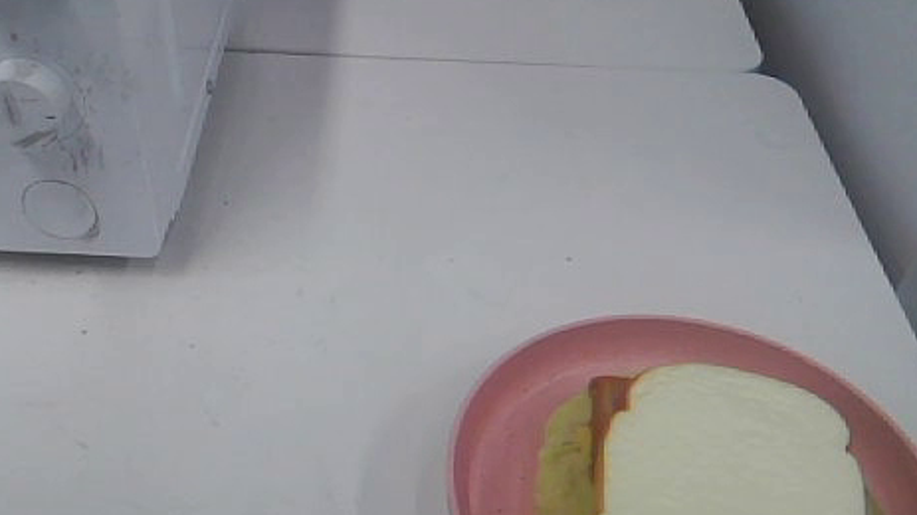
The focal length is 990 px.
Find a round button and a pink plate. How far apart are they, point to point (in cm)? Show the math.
Round button: pixel (58, 208), depth ~ 49.8 cm
Pink plate: pixel (506, 411), depth ~ 45.7 cm
Difference across the image ~ 24.2 cm
Depth difference = 49.8 - 45.7 = 4.1 cm
Distance = sqrt(difference across the image**2 + depth difference**2) = sqrt(24.2**2 + 4.1**2) = 24.5 cm
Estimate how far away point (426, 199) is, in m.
0.592
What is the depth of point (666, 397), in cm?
42.0
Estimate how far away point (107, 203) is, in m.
0.494
